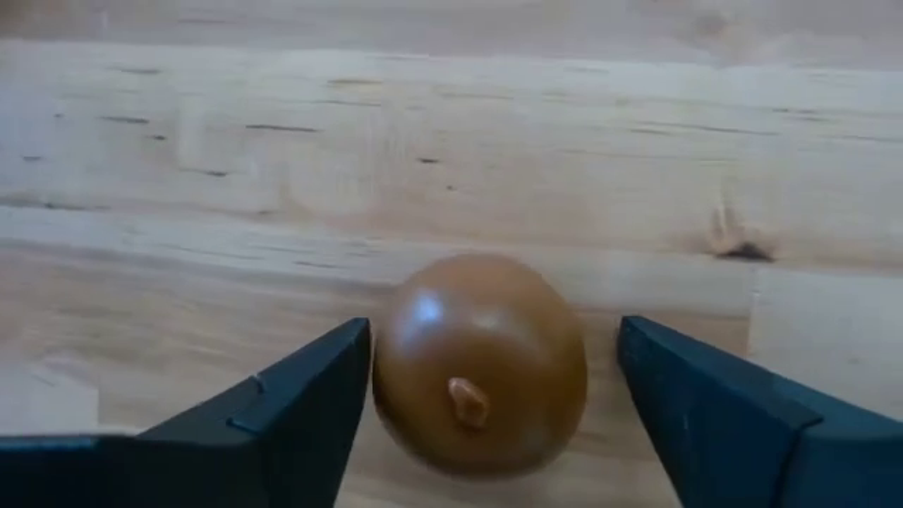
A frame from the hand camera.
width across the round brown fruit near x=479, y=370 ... 4.3 cm
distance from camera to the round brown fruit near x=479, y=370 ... 8.5 cm
